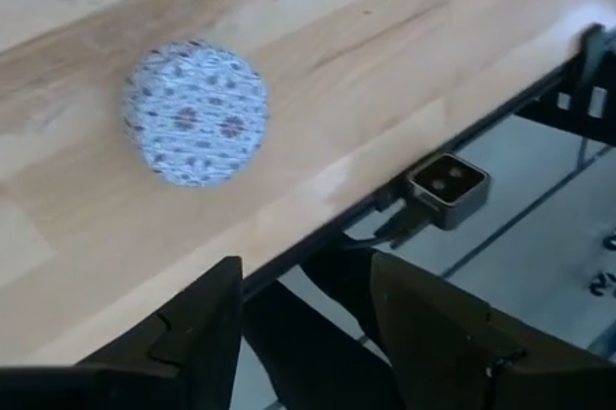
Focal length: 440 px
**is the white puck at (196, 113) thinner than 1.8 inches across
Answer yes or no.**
no

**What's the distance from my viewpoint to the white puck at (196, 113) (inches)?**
6.9

